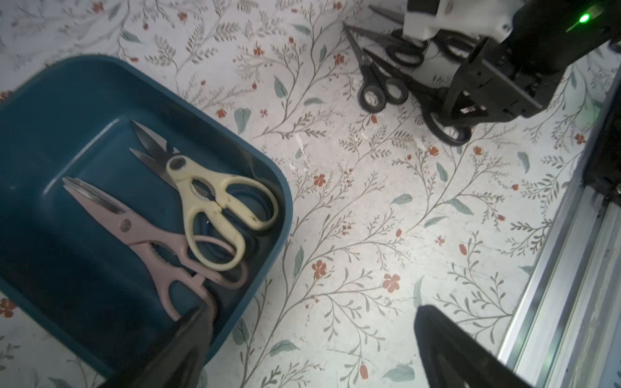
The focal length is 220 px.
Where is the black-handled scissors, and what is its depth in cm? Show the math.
Position in the image: (404, 51)
Endpoints: (351, 26), (422, 62)
Apparent size = sqrt((422 - 351)**2 + (62 - 26)**2) = 80 px
Physical size ~ 11.0 cm
Depth = focal length * physical size / apparent size = 220 * 11.0 / 80 = 30.2 cm
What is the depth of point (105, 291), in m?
0.18
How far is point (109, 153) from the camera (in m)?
0.23
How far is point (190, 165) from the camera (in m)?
0.22
